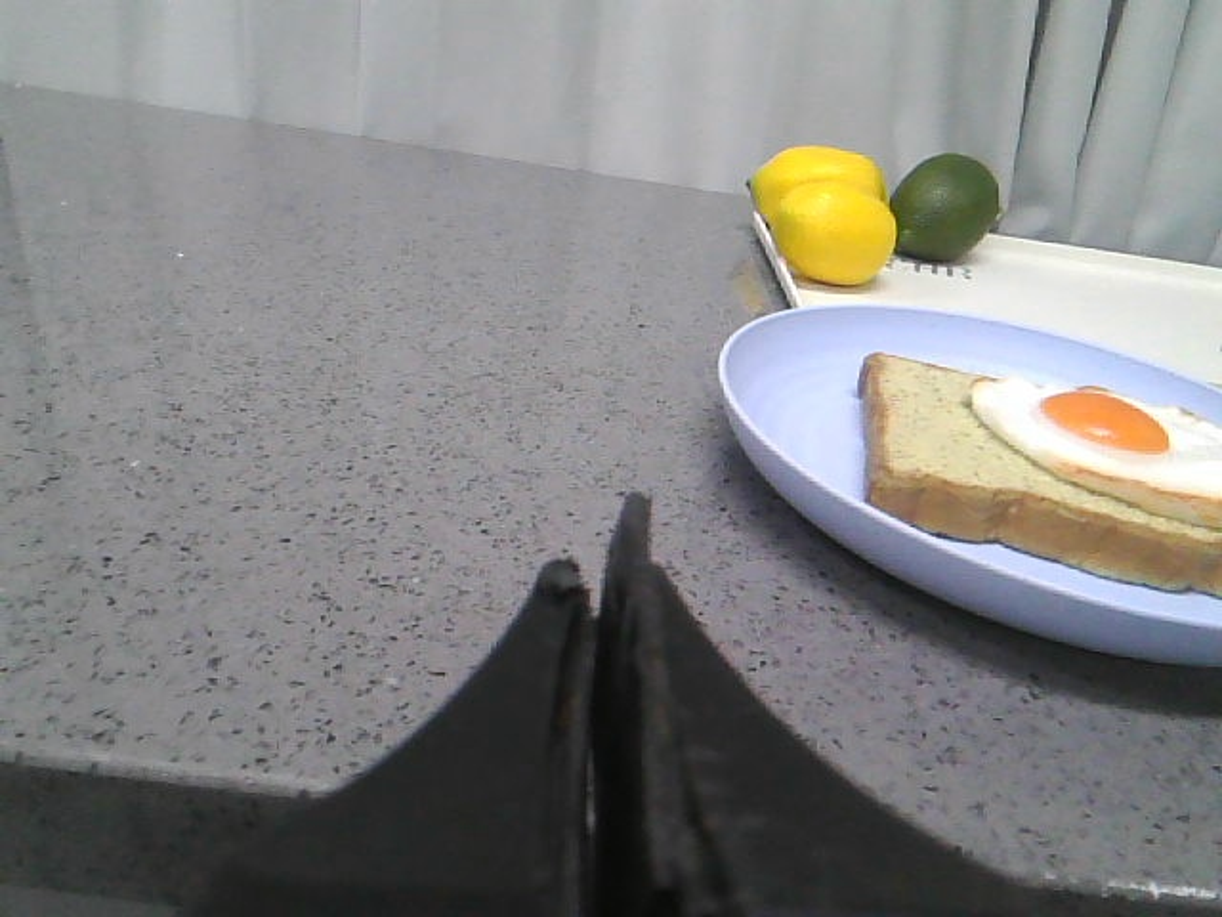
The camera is 153 mm above the work surface.
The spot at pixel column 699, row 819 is 101 mm above the work surface.
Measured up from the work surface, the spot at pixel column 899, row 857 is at 103 mm.
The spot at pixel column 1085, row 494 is 24 mm above the work surface.
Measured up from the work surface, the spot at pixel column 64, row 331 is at 0 mm.
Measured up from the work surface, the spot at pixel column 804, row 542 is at 0 mm.
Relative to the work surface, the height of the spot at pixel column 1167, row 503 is 29 mm.
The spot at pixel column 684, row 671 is 94 mm above the work surface.
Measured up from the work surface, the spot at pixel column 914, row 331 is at 22 mm.
